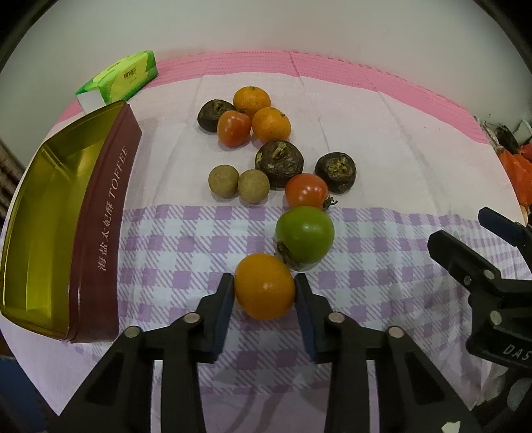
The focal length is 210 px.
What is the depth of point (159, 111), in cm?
21.3
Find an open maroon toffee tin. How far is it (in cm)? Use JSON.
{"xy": [110, 207], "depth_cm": 13.1}
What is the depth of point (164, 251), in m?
0.138
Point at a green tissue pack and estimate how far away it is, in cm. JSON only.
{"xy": [118, 80], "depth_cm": 19.3}
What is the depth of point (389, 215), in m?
0.158
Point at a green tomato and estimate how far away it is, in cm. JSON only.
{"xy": [304, 233], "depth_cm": 11.6}
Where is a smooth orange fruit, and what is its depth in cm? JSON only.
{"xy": [264, 286], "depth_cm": 10.3}
